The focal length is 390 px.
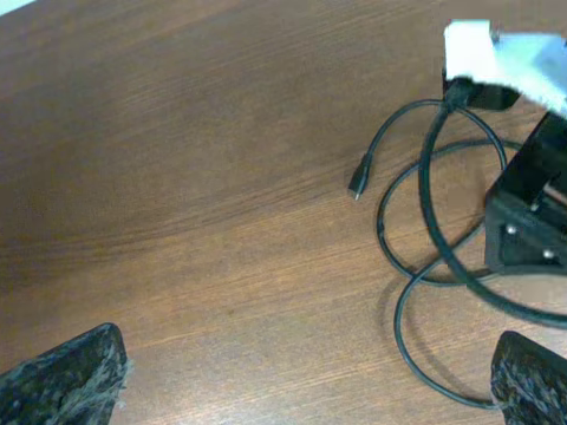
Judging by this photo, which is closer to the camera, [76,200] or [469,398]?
[469,398]

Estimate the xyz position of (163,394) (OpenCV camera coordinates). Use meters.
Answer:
(-0.119, 0.183, 0.394)

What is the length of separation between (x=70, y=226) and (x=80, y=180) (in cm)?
5.8

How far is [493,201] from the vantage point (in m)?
0.188

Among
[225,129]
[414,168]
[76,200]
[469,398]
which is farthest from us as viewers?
[76,200]

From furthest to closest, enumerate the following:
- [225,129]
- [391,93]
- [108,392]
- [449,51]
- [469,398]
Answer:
1. [225,129]
2. [391,93]
3. [469,398]
4. [449,51]
5. [108,392]

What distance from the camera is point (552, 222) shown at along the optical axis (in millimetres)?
175

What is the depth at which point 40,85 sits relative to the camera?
1.808 feet

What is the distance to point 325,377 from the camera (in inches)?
13.79

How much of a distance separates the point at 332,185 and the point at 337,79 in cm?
12.2

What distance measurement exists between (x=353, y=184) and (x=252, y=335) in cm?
18.0

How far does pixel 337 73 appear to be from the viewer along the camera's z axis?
41.8cm

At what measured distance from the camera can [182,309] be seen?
0.409 metres

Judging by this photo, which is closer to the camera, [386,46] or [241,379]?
[241,379]

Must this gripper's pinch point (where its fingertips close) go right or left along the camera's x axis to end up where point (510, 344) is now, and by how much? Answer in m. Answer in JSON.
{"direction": "right", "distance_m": 0.046}

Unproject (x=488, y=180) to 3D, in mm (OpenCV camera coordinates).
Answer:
(193, -31, 345)

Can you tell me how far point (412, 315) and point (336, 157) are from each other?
17.3cm

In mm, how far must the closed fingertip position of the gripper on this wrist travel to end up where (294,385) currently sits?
291

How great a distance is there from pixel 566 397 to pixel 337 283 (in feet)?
0.989

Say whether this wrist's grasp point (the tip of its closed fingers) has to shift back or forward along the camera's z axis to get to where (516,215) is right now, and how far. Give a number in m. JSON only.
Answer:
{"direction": "forward", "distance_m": 0.088}

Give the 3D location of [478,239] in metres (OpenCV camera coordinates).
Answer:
(0.179, 0.024, 0.336)

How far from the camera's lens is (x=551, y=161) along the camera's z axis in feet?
0.572

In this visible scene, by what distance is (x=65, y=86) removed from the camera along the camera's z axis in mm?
536

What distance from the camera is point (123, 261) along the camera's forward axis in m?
0.444

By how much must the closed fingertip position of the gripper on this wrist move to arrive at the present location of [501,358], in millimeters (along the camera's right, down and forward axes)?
(46, 2, -6)

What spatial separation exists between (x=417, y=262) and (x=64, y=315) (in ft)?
1.281
